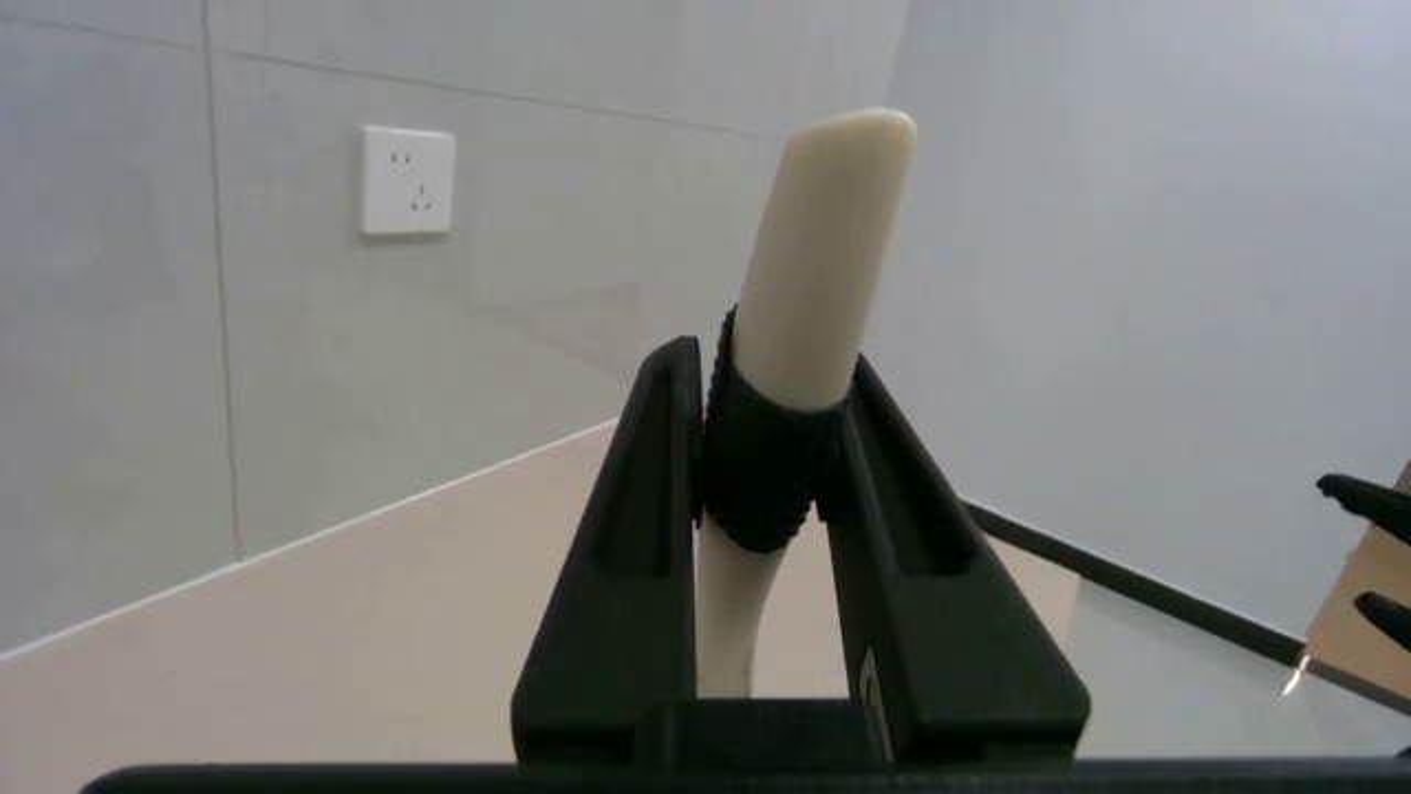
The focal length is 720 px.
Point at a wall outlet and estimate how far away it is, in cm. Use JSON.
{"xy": [408, 155], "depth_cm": 60.4}
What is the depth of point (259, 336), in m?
0.546
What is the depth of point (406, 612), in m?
0.603
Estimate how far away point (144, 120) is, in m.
0.438
